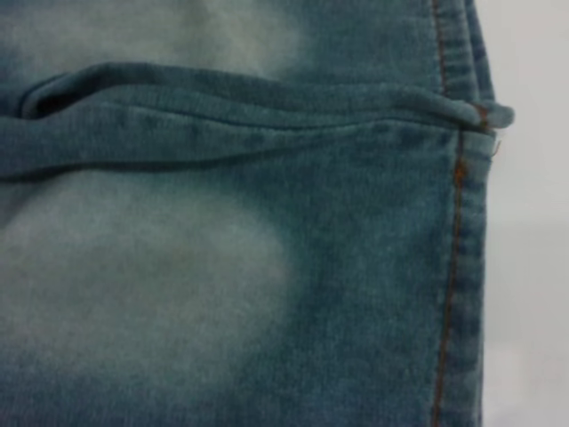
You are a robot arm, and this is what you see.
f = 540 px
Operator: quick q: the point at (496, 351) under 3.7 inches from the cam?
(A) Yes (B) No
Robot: B
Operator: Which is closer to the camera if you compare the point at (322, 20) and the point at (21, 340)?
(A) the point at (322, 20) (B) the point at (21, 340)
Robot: B
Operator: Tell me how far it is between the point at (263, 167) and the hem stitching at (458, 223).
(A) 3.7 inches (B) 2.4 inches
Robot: A
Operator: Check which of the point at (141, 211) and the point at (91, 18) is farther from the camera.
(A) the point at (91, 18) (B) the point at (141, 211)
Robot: A
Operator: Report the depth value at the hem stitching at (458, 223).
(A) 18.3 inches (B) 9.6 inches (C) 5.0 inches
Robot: B
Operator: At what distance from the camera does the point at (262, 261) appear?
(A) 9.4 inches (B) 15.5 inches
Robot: A
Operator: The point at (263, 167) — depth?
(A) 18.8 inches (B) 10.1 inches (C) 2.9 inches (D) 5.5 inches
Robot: B
